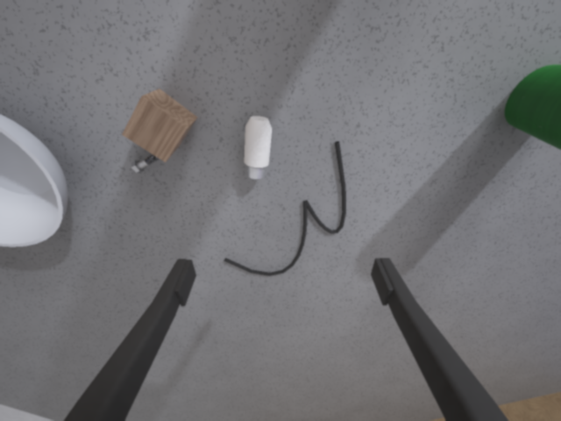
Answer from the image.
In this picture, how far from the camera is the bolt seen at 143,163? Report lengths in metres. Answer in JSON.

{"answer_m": 0.209}

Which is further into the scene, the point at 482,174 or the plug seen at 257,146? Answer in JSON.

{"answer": "point at 482,174"}

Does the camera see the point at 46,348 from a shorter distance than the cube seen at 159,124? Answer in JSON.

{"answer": false}

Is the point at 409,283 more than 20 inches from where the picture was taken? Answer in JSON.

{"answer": false}

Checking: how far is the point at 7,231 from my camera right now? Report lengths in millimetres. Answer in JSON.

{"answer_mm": 212}

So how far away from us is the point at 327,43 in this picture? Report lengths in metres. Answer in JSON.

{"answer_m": 0.174}

